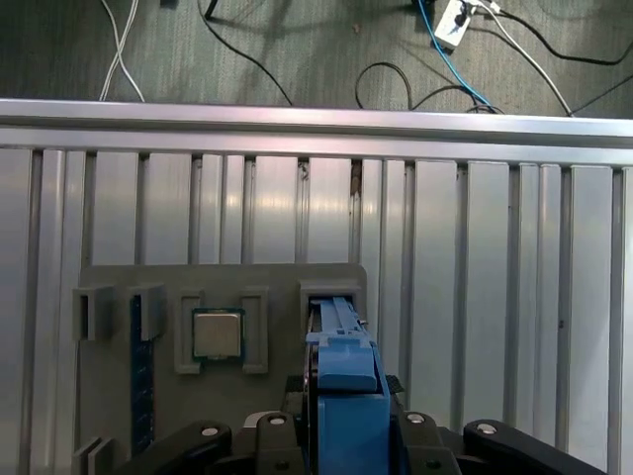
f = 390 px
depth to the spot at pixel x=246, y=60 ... 1146 mm
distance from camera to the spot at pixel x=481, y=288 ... 295 mm
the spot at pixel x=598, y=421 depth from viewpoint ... 293 mm
